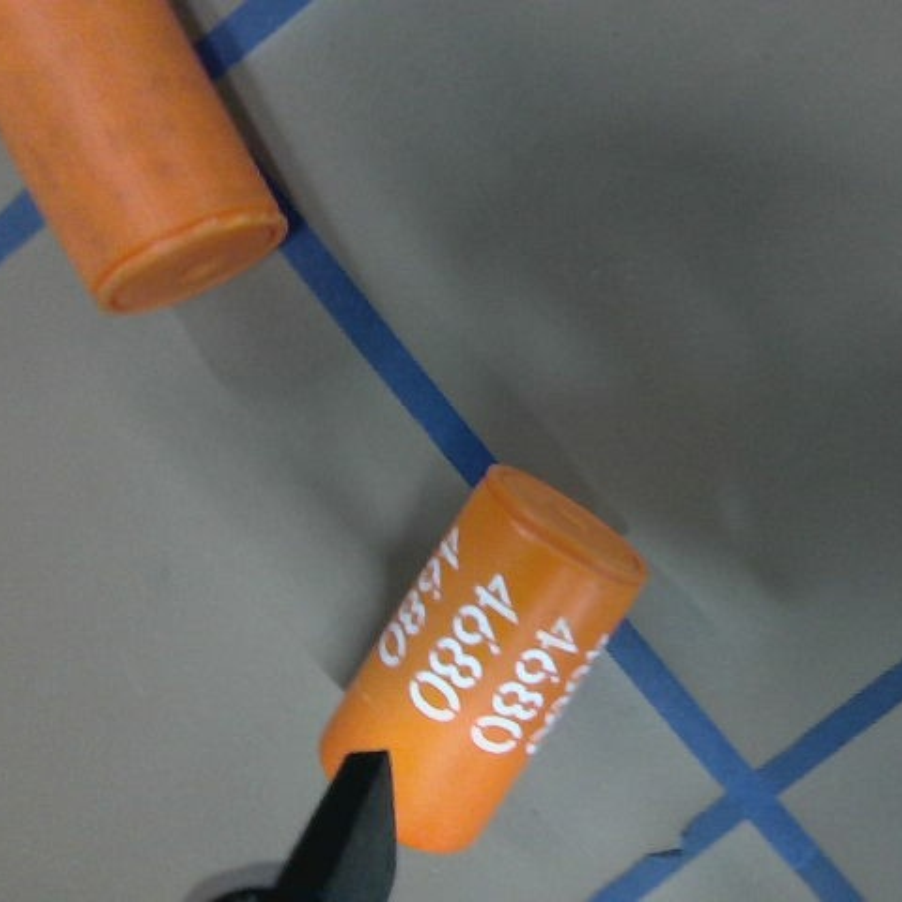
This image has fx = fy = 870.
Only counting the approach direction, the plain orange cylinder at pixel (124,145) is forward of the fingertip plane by 0.03 metres.
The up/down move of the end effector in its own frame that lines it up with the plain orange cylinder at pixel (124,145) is 0.12 metres up.
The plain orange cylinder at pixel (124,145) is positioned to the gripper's left.
